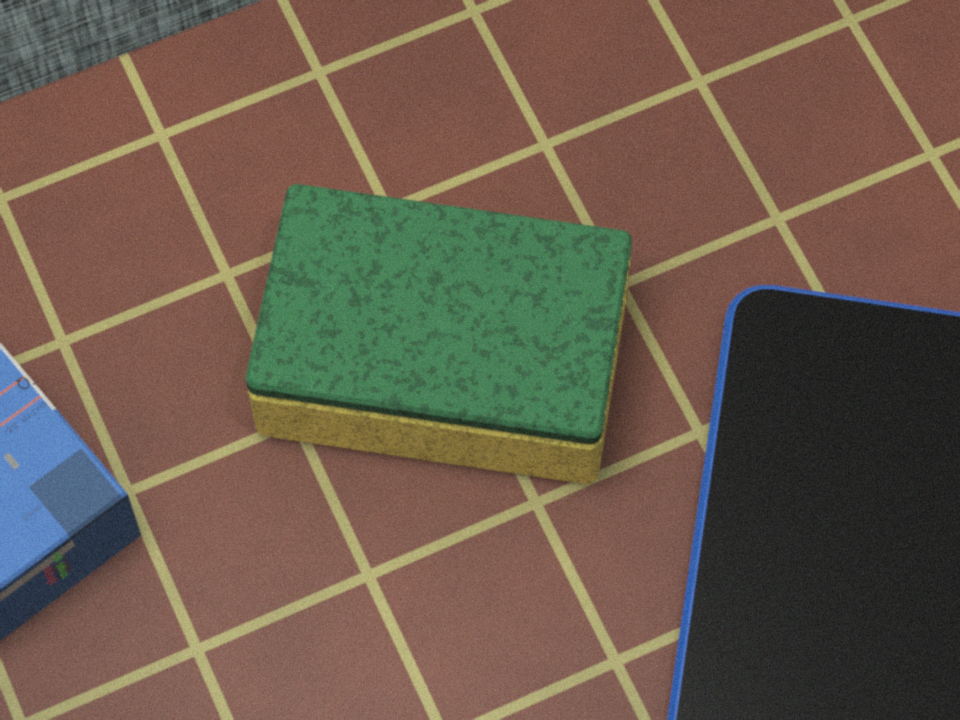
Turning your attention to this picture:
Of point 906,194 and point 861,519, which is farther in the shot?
point 906,194

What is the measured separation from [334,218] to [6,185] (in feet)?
0.317

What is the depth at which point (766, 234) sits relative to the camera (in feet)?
2.308

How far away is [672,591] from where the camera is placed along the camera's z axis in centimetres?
66.3

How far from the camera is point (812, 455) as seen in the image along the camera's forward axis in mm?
669

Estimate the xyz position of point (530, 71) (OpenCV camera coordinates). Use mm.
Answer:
(13, -76, 724)

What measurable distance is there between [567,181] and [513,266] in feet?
0.175

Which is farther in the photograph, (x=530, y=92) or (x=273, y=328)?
(x=530, y=92)

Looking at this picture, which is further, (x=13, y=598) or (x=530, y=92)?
(x=530, y=92)

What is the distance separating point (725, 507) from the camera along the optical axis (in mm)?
663

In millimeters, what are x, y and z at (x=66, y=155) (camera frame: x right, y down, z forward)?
(-108, -53, 715)

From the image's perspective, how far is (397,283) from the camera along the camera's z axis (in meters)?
0.663

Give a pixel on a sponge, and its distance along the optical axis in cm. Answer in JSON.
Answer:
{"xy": [440, 333], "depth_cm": 65.7}

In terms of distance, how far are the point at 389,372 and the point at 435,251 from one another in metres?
0.034

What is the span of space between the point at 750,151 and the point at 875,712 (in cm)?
15.6

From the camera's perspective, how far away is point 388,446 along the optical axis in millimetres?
672

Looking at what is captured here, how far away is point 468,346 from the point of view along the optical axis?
65.6 centimetres

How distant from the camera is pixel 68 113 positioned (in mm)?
720
